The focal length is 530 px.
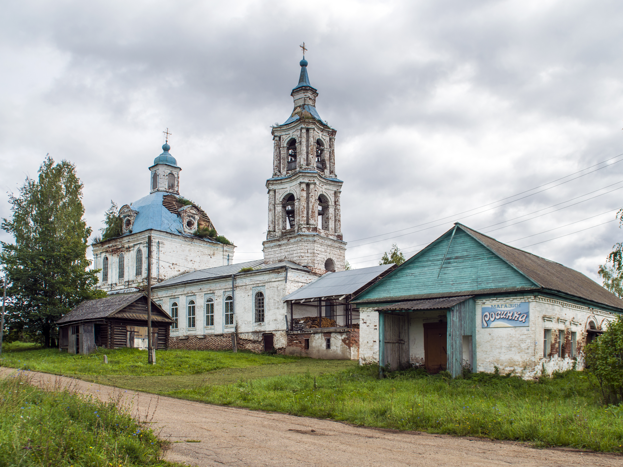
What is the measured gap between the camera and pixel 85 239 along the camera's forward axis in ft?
120

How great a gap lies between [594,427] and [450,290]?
10.2 metres

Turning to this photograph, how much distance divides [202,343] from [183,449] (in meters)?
30.1

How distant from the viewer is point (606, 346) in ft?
40.4

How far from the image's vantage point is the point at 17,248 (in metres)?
34.1

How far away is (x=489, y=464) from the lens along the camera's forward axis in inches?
292

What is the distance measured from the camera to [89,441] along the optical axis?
687 centimetres

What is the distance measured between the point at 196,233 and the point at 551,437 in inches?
1575

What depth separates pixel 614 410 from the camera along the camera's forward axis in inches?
419

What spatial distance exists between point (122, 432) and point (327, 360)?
2122 cm

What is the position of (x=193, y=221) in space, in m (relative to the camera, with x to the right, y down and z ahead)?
(-10.36, -1.03, 46.46)

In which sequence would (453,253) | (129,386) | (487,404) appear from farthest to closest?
(453,253), (129,386), (487,404)

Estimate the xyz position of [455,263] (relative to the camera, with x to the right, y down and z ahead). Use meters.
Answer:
(5.27, 1.11, 19.43)

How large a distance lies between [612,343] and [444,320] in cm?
768

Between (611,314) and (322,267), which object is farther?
(322,267)

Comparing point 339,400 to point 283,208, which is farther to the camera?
point 283,208

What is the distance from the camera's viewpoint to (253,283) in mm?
34767

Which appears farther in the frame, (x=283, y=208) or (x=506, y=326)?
(x=283, y=208)

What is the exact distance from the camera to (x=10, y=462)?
5.85 meters

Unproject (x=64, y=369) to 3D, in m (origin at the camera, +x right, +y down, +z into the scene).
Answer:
(-9.48, 5.21, 20.36)

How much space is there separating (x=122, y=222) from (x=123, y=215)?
584mm

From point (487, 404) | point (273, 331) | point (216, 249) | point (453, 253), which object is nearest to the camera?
point (487, 404)

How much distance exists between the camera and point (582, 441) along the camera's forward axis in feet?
28.1
